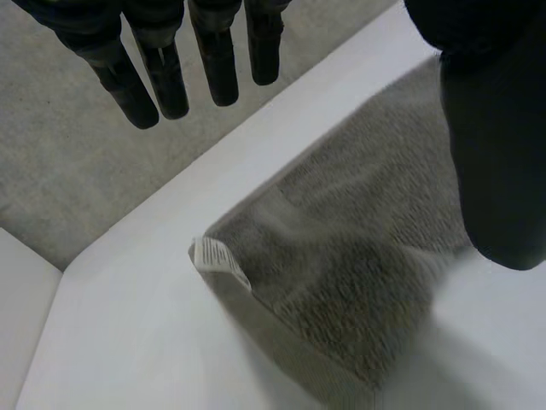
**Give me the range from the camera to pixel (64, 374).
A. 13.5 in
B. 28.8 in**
A. 13.5 in

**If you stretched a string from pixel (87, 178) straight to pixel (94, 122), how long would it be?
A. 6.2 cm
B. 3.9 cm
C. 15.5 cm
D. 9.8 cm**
D. 9.8 cm

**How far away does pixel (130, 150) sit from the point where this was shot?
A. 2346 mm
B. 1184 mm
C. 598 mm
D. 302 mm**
C. 598 mm

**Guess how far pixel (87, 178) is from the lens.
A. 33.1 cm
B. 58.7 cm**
B. 58.7 cm

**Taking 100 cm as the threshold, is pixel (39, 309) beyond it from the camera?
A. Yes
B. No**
B. No

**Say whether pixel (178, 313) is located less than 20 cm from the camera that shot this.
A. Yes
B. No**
B. No

